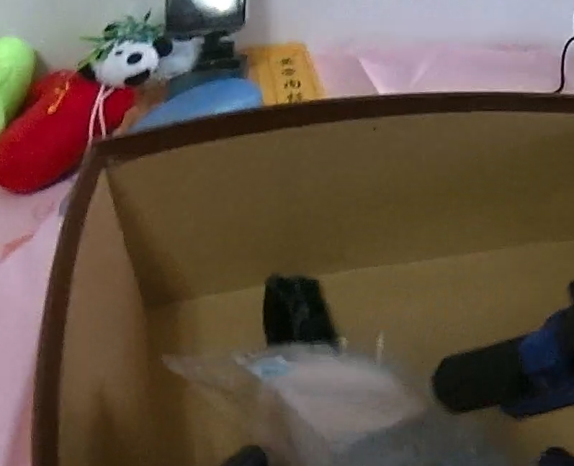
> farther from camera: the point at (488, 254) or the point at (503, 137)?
The point at (488, 254)
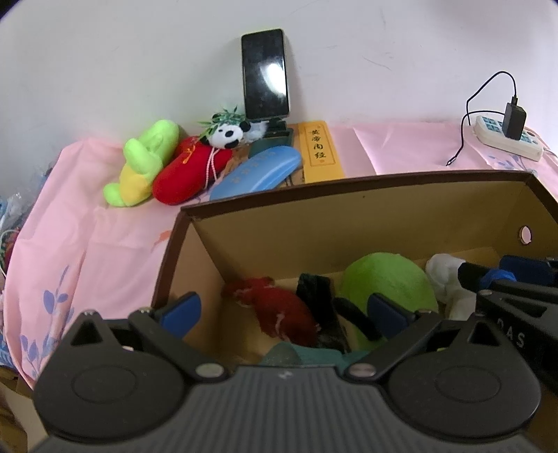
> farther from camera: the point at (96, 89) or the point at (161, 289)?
The point at (96, 89)
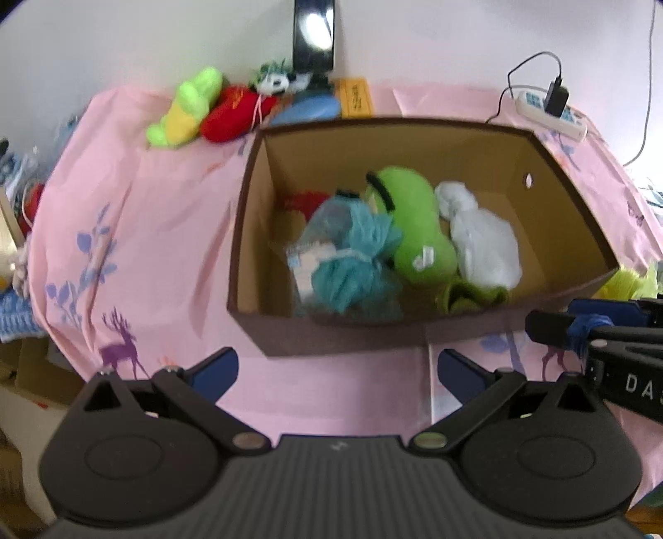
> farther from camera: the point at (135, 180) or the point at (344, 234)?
The point at (135, 180)
